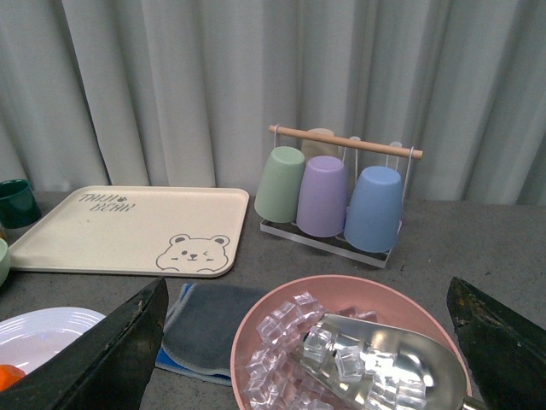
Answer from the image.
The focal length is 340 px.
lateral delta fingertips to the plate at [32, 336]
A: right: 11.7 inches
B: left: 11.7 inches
B: left: 11.7 inches
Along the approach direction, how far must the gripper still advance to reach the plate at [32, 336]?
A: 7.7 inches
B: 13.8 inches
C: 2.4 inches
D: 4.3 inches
A: 7.7 inches
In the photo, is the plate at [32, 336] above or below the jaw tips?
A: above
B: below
B: below
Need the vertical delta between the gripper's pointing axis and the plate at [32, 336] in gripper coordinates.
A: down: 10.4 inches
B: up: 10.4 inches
A: down: 10.4 inches
